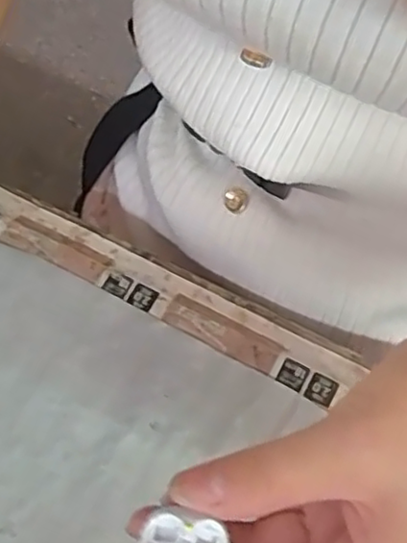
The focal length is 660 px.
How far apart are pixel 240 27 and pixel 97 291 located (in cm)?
14.7

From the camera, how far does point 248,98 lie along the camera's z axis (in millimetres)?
290

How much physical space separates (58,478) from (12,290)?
9.3 centimetres

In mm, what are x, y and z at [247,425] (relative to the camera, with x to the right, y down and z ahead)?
(20, 69, 294)

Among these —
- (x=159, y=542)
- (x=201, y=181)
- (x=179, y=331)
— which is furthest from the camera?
(x=201, y=181)

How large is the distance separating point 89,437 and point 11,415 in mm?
38

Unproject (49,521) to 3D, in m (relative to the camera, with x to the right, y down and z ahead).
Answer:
(-0.066, 0.108, 0.288)

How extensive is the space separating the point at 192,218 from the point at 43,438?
13.2 centimetres

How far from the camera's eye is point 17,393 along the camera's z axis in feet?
1.013

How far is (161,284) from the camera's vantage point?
331 millimetres

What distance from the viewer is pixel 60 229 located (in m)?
0.348

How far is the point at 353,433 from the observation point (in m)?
0.180

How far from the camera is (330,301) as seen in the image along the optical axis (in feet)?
1.118

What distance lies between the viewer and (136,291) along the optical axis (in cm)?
32.7

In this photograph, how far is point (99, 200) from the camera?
44.3cm

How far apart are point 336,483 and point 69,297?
0.185 meters

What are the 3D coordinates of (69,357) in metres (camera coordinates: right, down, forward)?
(-0.063, 0.040, 0.314)

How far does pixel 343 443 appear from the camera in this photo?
0.181m

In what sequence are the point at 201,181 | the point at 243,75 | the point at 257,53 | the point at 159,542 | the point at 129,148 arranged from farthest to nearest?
1. the point at 129,148
2. the point at 201,181
3. the point at 243,75
4. the point at 257,53
5. the point at 159,542

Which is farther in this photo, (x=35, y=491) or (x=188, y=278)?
(x=188, y=278)

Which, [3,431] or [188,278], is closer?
[3,431]

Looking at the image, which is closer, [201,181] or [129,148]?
[201,181]

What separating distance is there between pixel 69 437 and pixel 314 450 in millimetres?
150
